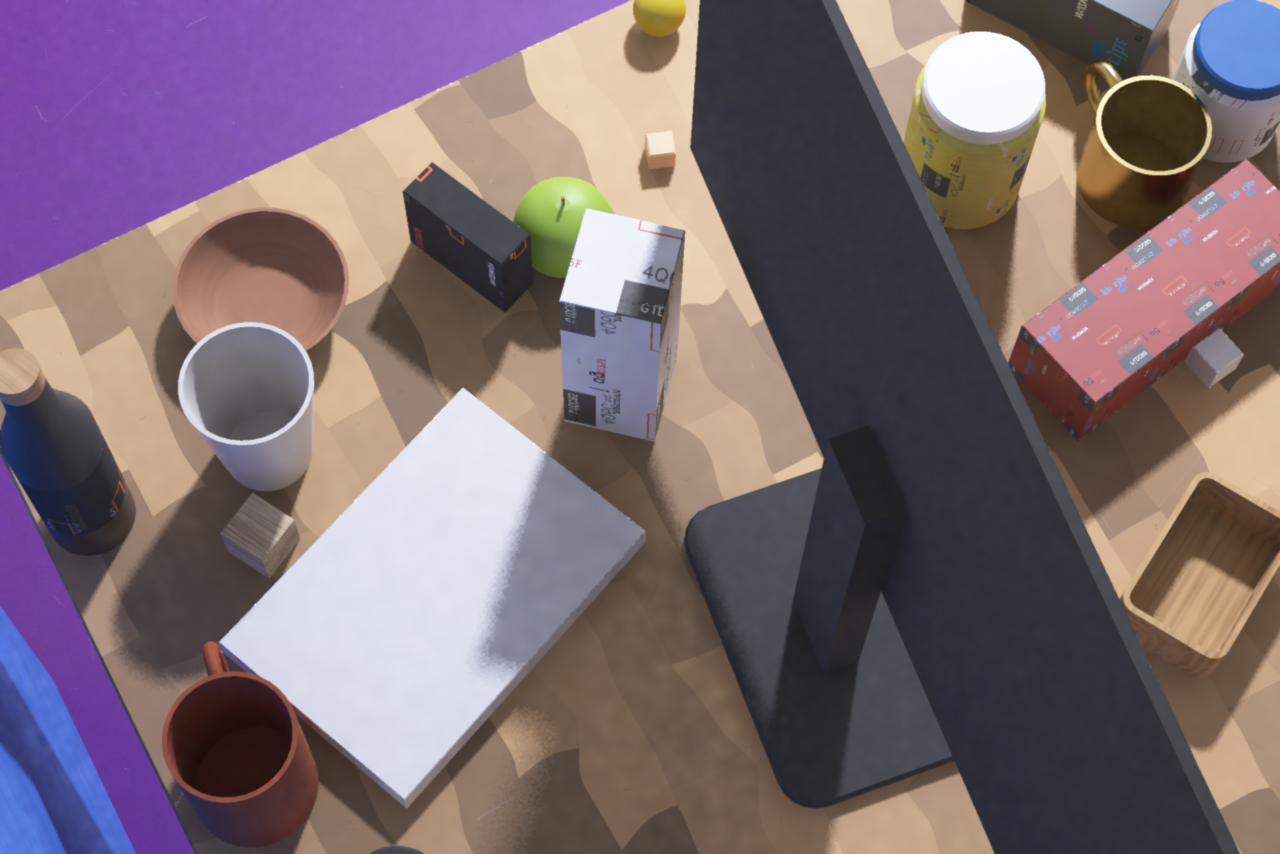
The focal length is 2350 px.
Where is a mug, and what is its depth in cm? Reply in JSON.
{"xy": [1144, 141], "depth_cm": 172.4}
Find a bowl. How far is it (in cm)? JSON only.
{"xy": [262, 276], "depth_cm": 167.0}
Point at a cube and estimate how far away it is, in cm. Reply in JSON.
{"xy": [260, 535], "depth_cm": 155.8}
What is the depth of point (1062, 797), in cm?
119.5
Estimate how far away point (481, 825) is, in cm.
151.7
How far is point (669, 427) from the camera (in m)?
1.631
